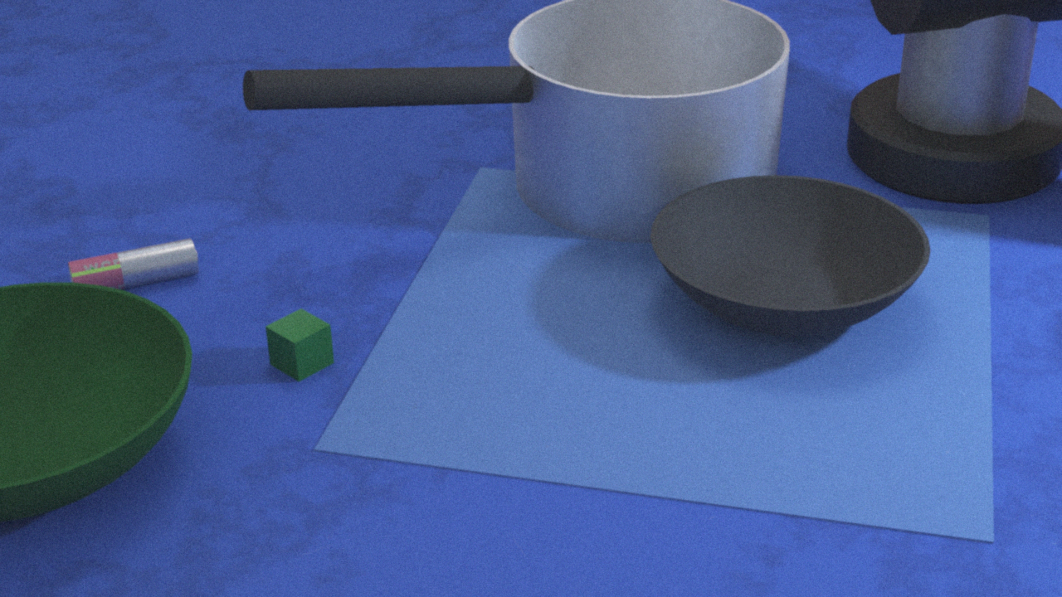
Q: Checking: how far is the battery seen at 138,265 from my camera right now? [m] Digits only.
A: 0.894
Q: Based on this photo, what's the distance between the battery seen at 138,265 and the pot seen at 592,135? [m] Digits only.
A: 0.269
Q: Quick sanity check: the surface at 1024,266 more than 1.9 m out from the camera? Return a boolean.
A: false
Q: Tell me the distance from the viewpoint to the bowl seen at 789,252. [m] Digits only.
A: 0.913
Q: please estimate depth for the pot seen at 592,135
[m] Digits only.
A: 0.908
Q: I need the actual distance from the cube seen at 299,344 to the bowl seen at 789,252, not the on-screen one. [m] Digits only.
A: 0.291
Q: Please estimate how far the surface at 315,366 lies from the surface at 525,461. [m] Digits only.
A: 0.136
